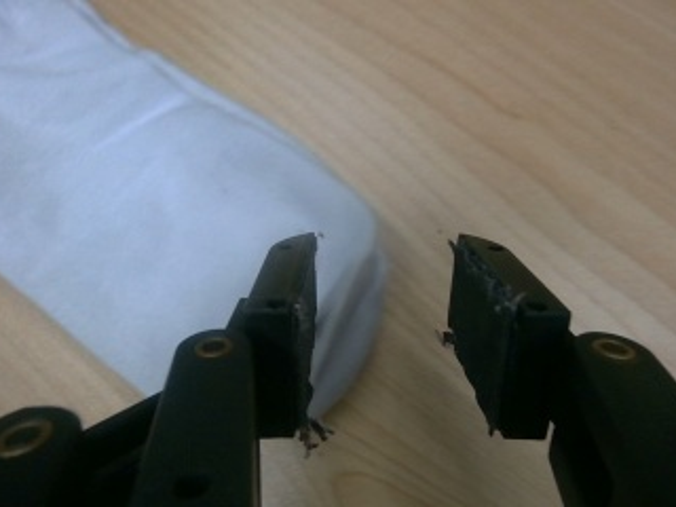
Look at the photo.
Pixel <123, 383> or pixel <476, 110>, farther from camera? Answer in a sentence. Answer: My answer is pixel <476, 110>.
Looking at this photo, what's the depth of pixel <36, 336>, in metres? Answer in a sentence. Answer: It's roughly 0.140 m from the lens.
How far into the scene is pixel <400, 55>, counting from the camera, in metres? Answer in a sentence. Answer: It's roughly 0.170 m from the lens.
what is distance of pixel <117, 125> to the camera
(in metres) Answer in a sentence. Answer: Its depth is about 0.158 m.
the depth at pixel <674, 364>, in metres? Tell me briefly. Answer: Around 0.141 m.
